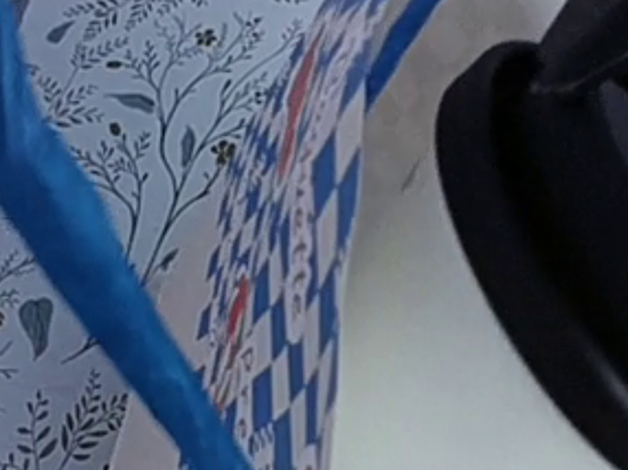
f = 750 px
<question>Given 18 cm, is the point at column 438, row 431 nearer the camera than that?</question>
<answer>yes</answer>
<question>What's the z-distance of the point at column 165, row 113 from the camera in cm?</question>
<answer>45.1 cm</answer>
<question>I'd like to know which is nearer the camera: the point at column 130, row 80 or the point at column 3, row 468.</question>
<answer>the point at column 3, row 468</answer>
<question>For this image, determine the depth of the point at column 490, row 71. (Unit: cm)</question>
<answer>11.1 cm</answer>
